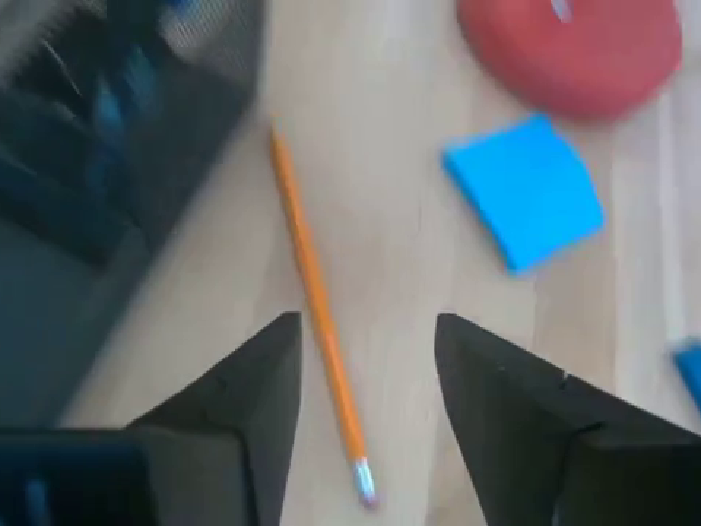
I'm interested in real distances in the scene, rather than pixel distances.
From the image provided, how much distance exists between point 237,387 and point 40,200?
149 millimetres

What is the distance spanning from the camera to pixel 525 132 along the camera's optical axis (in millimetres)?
292

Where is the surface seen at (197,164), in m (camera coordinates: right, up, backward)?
(-0.070, 0.045, -0.214)

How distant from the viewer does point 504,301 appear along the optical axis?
25.7 cm

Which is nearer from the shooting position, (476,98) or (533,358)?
(533,358)

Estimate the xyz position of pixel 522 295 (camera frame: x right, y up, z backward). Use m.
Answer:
(0.091, -0.018, -0.261)

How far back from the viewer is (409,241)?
251mm

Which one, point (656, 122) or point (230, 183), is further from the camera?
point (656, 122)

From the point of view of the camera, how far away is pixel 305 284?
22.4cm

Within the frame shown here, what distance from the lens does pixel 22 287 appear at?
0.188m

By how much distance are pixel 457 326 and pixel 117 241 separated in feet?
0.531

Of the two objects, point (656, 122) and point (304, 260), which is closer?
point (304, 260)

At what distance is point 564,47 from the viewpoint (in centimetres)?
29.7

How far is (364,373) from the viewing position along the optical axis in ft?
0.730

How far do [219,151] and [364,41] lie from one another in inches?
4.72

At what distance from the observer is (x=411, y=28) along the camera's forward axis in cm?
29.9

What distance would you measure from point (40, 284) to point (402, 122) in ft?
0.662
